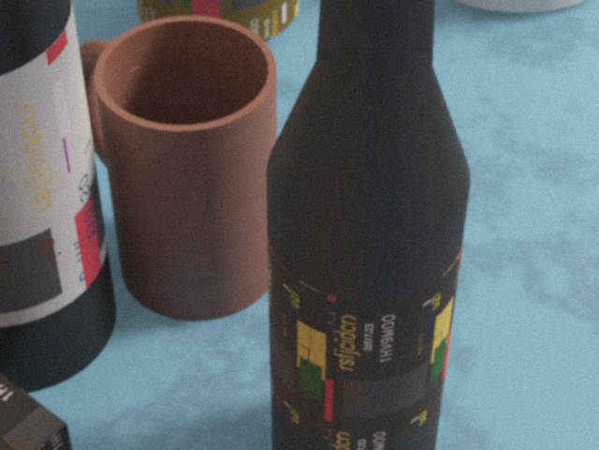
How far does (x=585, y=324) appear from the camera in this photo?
1.724 ft

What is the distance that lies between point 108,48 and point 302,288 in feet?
0.485

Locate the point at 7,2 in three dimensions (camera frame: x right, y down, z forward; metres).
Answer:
(-0.085, -0.065, 0.383)

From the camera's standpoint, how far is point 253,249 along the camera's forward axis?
51.1cm

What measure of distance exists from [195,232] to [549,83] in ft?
0.735

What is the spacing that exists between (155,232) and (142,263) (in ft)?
0.077

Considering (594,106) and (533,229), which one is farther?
(594,106)

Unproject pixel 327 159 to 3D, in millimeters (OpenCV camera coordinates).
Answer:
(8, -18, 358)

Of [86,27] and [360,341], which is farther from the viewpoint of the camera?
[86,27]

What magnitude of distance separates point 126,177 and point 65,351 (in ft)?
0.231

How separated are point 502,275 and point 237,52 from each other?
0.144 m

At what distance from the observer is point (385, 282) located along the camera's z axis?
37.6cm

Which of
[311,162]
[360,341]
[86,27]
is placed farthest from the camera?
[86,27]

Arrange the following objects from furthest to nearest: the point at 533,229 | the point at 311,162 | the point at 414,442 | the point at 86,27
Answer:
the point at 86,27 > the point at 533,229 > the point at 414,442 > the point at 311,162

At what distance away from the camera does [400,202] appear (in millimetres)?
360

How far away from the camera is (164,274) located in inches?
20.03

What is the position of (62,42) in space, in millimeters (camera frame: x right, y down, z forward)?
(-75, -57, 414)

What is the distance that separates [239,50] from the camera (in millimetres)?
500

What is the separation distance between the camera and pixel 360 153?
0.353 m

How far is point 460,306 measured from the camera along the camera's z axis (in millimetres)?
532

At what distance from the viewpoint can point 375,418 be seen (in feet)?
1.386

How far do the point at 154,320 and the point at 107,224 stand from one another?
0.193 feet

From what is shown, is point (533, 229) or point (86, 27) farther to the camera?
point (86, 27)
